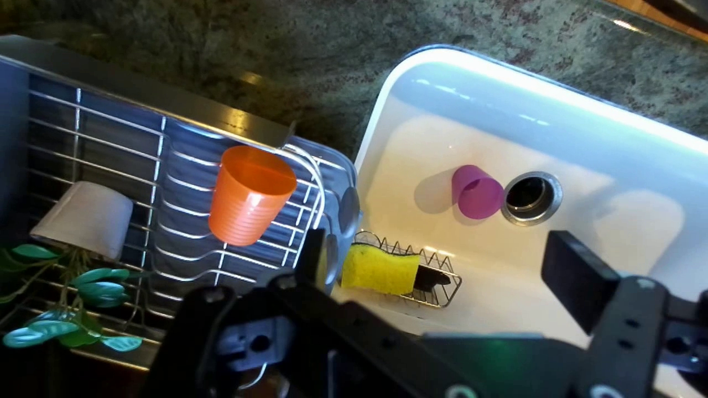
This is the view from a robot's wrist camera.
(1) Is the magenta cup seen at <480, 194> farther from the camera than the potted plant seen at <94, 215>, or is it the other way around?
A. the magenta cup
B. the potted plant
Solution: A.
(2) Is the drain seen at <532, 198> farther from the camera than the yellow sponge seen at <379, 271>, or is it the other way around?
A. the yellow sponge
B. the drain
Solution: B.
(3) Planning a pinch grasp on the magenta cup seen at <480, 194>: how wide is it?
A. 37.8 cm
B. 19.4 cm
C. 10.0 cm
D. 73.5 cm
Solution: C.
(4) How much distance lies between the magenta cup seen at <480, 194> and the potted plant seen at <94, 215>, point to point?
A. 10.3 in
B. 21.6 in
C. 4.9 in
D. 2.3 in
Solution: B.
